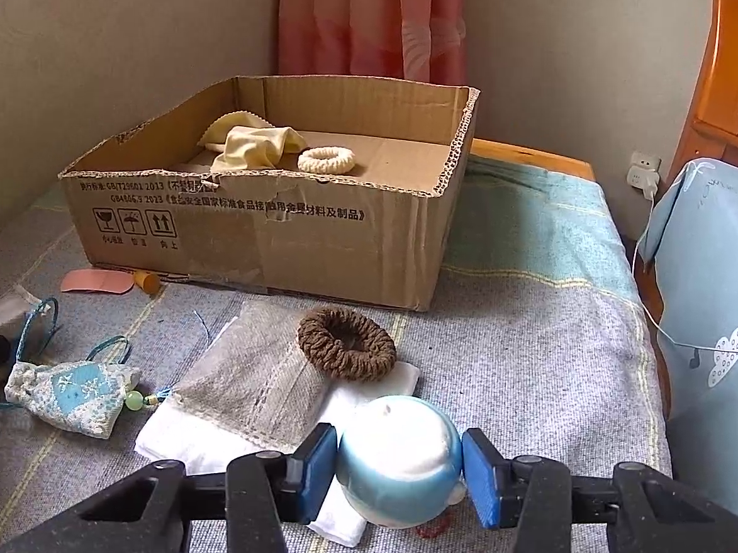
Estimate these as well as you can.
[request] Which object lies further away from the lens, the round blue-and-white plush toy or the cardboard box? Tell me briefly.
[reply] The cardboard box lies farther out.
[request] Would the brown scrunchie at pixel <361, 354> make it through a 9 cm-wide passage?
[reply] yes
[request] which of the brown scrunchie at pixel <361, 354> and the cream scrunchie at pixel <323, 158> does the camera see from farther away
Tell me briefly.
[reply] Farther: the cream scrunchie
